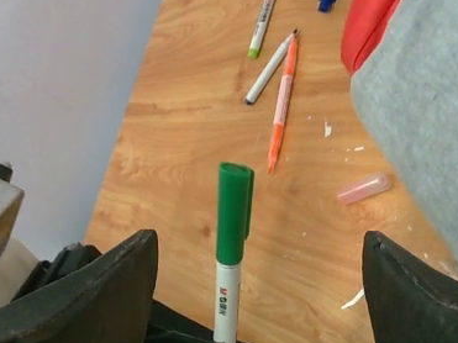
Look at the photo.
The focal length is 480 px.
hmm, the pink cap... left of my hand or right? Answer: right
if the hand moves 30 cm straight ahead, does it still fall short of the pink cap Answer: no
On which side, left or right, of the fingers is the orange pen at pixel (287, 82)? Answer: right
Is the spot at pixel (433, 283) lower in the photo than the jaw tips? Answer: yes
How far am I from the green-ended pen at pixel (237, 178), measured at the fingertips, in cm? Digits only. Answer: 2.8
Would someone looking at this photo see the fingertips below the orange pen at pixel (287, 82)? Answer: yes
